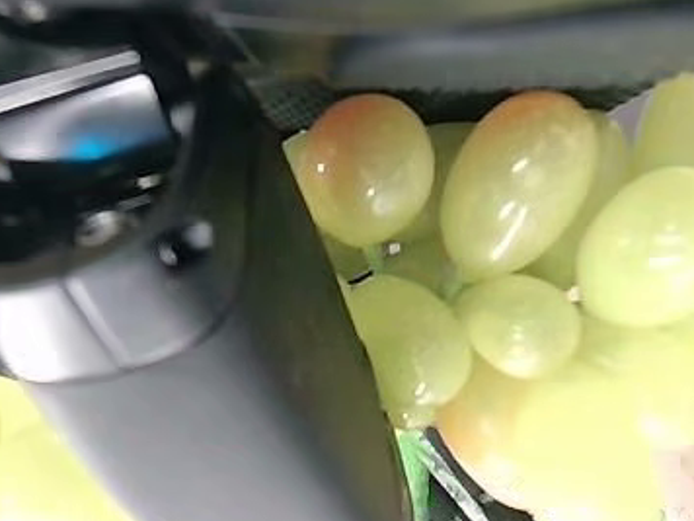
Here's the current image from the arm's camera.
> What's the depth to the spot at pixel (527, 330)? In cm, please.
9.7 centimeters
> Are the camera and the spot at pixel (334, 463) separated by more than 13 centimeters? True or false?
False
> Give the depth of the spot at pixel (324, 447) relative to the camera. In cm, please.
6.9 centimeters
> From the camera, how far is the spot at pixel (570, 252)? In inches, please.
4.1 inches
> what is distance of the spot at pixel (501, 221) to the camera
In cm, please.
9.5 centimeters
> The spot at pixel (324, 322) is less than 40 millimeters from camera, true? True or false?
False
